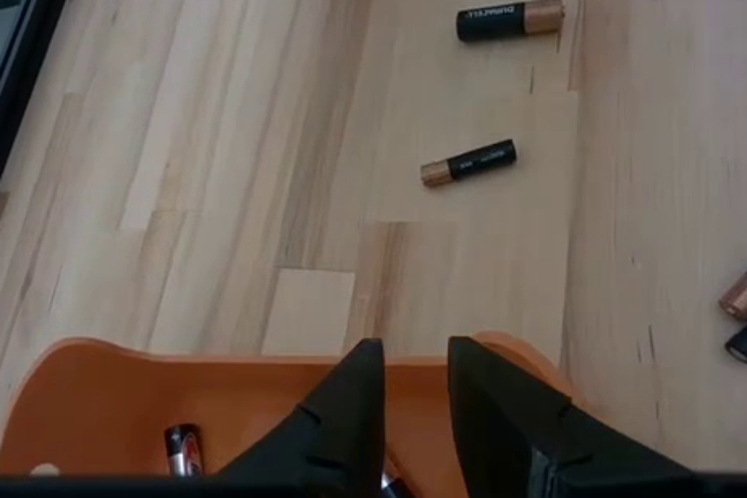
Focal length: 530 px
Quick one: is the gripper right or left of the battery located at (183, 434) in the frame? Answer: right
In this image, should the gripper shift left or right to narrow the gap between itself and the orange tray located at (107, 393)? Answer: left
